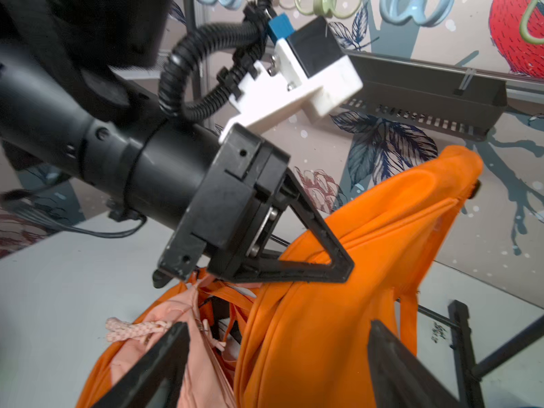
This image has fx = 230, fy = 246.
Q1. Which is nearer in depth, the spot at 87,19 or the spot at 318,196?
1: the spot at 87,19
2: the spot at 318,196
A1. 1

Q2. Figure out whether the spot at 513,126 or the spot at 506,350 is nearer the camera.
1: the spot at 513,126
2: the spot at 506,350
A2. 2

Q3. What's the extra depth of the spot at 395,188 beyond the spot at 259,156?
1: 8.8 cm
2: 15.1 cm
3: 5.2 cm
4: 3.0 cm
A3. 3

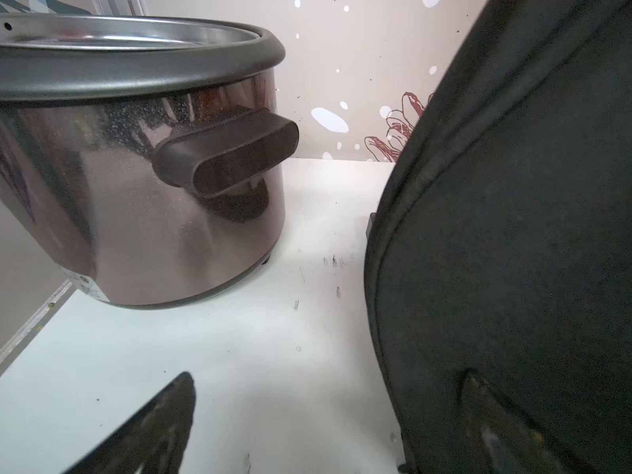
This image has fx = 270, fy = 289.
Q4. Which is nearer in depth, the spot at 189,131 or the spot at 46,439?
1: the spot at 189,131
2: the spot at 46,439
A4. 1

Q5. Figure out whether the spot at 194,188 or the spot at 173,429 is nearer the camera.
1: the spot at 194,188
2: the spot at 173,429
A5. 2

